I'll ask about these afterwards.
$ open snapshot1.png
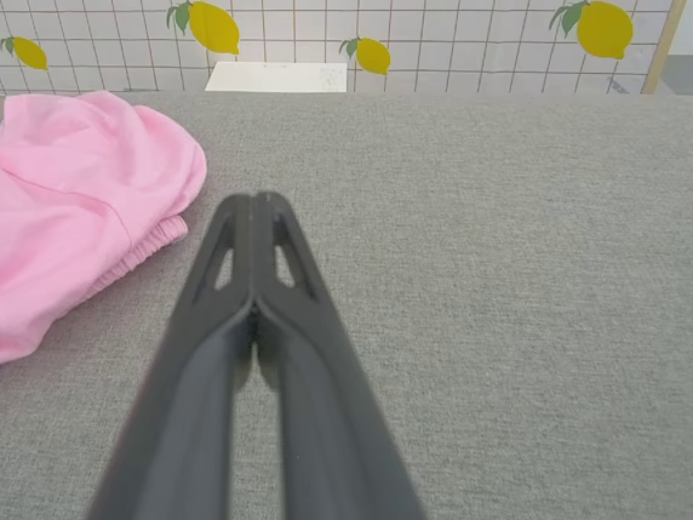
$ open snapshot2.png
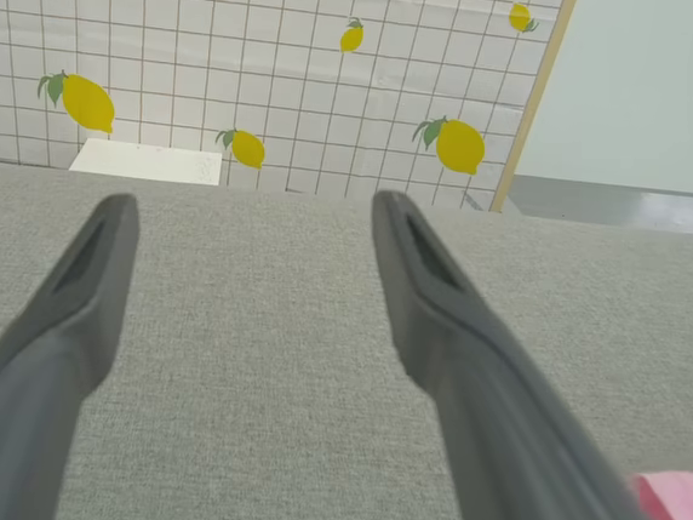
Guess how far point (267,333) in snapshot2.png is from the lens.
29.2 centimetres

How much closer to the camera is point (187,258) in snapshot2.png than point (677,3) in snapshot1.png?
53.7 centimetres

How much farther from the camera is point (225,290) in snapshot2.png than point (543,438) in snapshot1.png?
6.2 centimetres

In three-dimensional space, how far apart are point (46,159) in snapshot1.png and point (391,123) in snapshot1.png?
23.0 centimetres

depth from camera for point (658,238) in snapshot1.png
32.9 centimetres

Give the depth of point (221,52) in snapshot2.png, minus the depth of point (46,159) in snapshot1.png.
51.9 centimetres

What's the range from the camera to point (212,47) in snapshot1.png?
89.8 centimetres

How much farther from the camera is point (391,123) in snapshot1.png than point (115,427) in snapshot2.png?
18.0 centimetres

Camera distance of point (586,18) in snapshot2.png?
102.8 centimetres

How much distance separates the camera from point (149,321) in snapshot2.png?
28.1 centimetres

